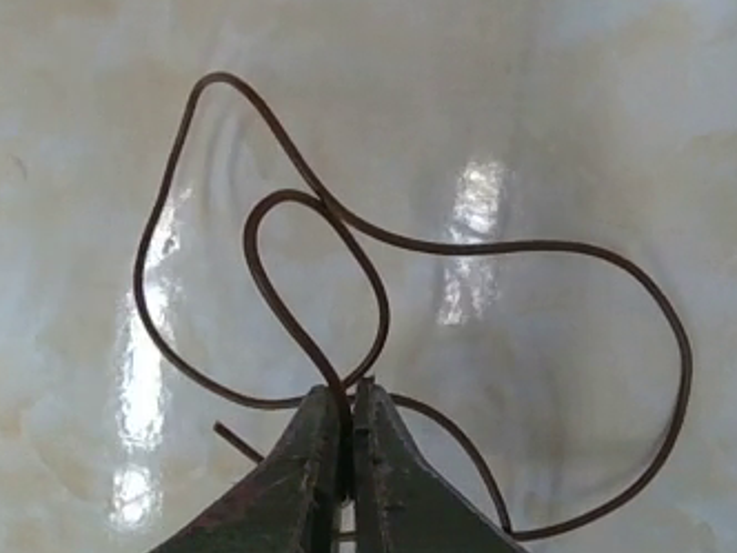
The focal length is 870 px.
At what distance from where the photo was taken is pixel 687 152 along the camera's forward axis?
6.27 inches

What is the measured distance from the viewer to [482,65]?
16.9cm

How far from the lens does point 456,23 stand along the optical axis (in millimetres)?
170

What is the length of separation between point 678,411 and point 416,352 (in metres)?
0.051

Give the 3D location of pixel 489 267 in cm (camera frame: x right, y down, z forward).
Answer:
(2.4, -0.2, 17.1)

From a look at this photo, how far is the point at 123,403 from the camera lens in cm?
19.7

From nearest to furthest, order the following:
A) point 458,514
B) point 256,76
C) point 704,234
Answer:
point 458,514 → point 704,234 → point 256,76

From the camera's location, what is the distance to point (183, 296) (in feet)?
0.626

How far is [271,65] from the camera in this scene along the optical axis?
0.595 ft

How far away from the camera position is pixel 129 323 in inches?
7.68

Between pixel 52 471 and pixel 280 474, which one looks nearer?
pixel 280 474

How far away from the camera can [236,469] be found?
19.0 centimetres

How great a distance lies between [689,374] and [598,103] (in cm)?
5.3

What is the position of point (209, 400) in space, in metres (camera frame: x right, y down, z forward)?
(-0.035, 0.027, 0.191)

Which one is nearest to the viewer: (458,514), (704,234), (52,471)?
(458,514)

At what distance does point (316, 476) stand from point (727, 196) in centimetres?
9.9

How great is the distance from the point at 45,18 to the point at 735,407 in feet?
0.548

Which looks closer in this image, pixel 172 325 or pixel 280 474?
pixel 280 474

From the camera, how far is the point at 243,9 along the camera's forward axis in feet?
0.598

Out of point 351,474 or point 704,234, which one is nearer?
point 351,474

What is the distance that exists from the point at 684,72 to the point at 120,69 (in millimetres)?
117

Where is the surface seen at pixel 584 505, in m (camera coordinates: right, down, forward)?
(0.042, 0.045, 0.169)

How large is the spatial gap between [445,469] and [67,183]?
0.105 meters
